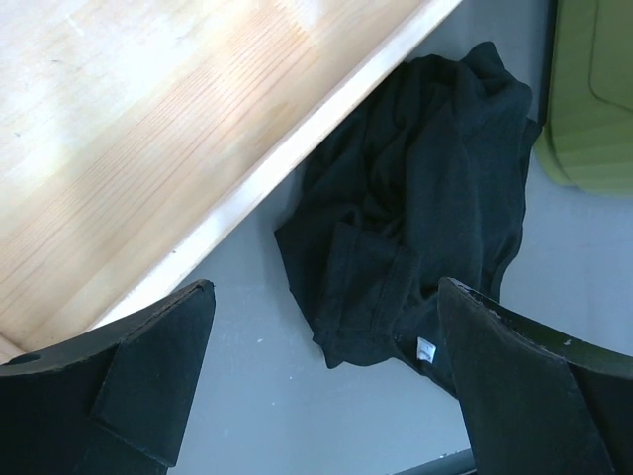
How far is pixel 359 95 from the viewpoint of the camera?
9.85 inches

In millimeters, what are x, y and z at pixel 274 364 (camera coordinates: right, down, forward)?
(-36, 97, 295)

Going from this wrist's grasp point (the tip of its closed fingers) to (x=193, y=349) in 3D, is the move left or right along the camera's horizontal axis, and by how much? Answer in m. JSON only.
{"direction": "left", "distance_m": 0.043}

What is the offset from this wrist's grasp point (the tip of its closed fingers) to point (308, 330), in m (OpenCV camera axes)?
(-0.012, 0.053, 0.154)

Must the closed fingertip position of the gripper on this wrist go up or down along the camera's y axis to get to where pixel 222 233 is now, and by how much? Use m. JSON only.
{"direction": "up", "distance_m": 0.022}

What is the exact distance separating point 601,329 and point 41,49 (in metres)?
0.56

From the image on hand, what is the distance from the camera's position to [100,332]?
93 mm

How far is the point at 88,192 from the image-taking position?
9.47 inches

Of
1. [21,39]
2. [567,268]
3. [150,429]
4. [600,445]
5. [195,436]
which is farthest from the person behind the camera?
[567,268]

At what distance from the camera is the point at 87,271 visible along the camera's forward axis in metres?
0.24

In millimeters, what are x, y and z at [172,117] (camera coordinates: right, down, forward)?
(-99, -80, 254)

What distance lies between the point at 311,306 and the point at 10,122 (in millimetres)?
218

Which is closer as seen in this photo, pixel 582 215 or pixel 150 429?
pixel 150 429

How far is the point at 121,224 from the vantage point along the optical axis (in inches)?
9.76

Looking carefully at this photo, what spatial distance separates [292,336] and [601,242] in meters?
0.36

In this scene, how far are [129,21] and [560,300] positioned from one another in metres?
0.45

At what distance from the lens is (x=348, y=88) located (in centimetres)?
24.7

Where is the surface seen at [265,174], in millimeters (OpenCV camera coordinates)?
(-34, -38, 232)

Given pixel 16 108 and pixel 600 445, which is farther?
pixel 16 108

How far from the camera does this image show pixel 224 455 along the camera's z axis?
0.940ft

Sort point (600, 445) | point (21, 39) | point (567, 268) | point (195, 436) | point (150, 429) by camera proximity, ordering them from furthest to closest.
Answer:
point (567, 268)
point (195, 436)
point (21, 39)
point (150, 429)
point (600, 445)

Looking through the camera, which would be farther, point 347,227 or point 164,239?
point 164,239

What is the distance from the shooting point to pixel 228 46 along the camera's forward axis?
26.4 centimetres

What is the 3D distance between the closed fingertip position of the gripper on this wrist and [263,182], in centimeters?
10.4

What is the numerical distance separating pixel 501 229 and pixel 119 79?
0.947ft

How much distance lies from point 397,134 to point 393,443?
0.27 m

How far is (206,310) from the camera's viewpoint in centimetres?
14.1
